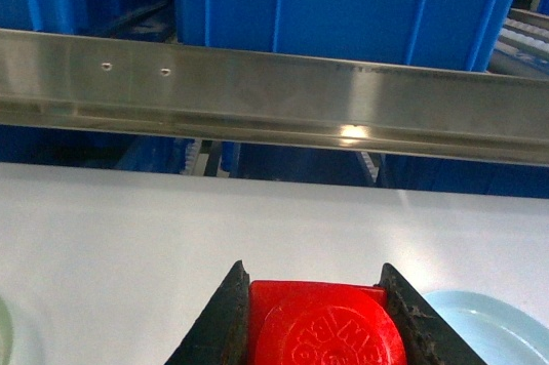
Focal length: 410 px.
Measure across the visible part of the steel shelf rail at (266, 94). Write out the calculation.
Real span ≈ 9.5 cm
Opposite edges: (262, 141), (270, 54)
Span in the image = sqrt((270 - 262)^2 + (141 - 54)^2) = 87 px
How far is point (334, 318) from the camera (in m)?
0.078
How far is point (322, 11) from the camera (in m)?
0.386
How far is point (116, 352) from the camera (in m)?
0.337
